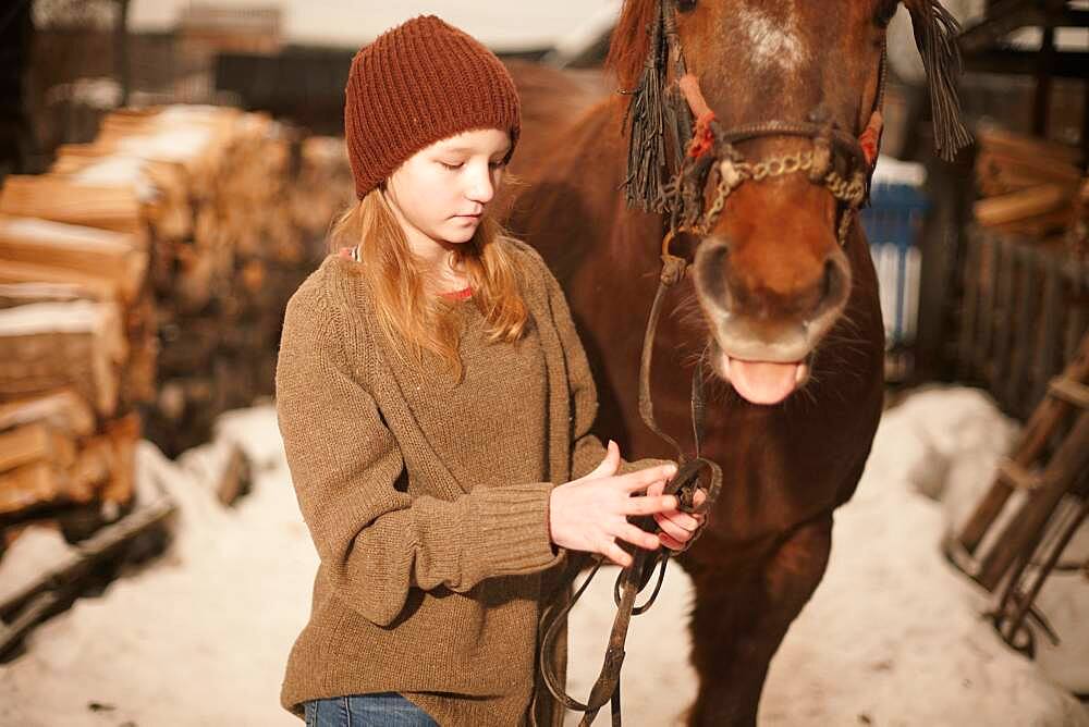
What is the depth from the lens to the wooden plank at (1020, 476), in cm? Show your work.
Opposite edges: (999, 468), (1040, 484)
Real span parallel to the image plane ≈ 14.2 cm
Span in pixels = √((1040 − 999)² + (484 − 468)²) = 44 px
Focal length ≈ 1030 px
Distance = focal length × real span / span in pixels = 1030 × 14.2 / 44 = 332.4 cm
